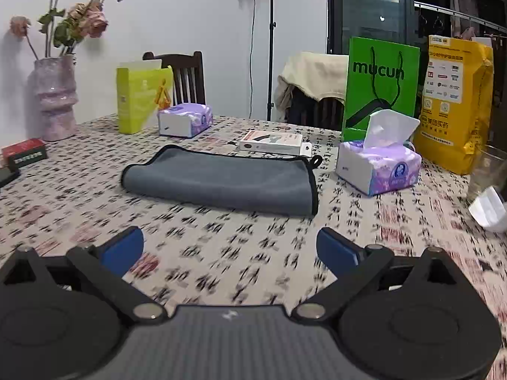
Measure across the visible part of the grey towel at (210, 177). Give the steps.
True size ≈ 29.4 cm
Opposite edges: (122, 171), (316, 186)
Apparent size = √((316 - 122)² + (186 - 171)²) = 195 px
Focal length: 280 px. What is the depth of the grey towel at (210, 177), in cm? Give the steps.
Depth = focal length × true size / apparent size = 280 × 29.4 / 195 = 42.2 cm
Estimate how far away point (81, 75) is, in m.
0.840
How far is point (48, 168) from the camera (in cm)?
50.7
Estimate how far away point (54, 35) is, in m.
0.576
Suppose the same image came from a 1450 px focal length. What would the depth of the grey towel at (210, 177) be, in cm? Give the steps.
Depth = focal length × true size / apparent size = 1450 × 29.4 / 195 = 218.6 cm
